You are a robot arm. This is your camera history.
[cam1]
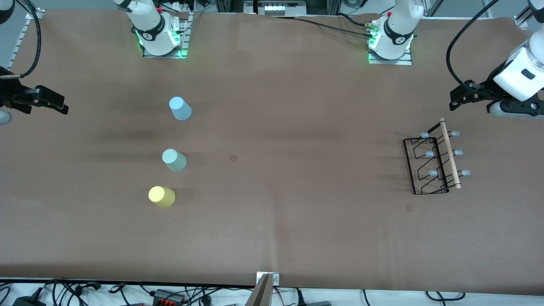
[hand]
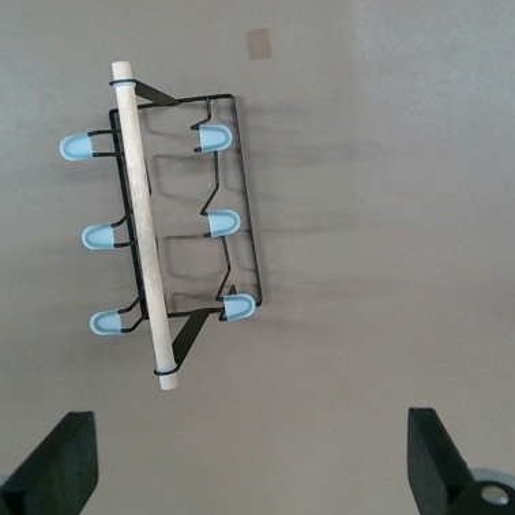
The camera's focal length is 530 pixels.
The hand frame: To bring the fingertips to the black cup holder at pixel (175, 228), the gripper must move 11 cm left, 2 cm up and 41 cm forward.
